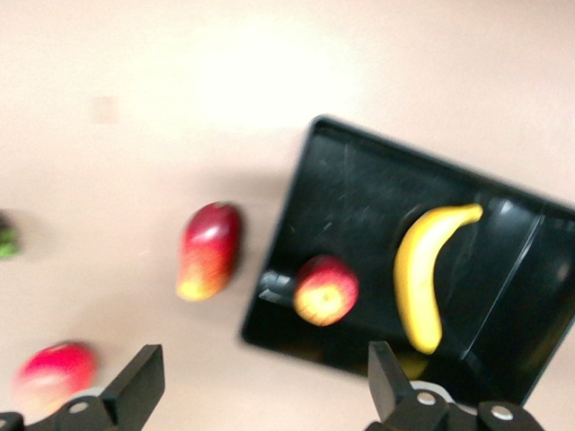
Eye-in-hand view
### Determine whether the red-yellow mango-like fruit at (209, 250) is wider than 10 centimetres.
no

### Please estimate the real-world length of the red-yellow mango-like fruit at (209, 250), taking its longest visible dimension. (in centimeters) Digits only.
11.0

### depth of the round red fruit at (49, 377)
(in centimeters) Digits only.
41.1

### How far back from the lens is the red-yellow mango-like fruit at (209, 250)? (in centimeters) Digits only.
37.3

